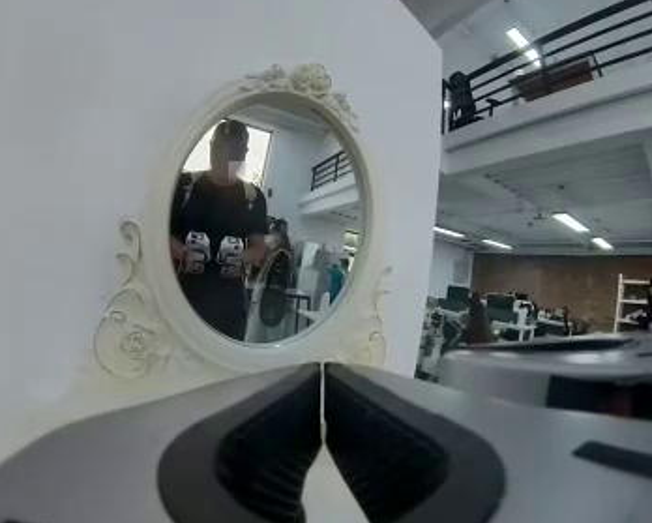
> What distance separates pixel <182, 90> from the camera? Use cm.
Pixel <182, 90> sits 46 cm from the camera.
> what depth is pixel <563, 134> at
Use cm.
Pixel <563, 134> is at a depth of 180 cm.
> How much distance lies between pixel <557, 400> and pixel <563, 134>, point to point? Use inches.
From pixel <557, 400> to pixel <563, 134> it is 110 in.
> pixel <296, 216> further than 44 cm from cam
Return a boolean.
true
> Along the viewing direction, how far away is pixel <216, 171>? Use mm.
Pixel <216, 171> is at a depth of 528 mm.
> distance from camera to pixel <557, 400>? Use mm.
The distance from the camera to pixel <557, 400> is 77 mm.
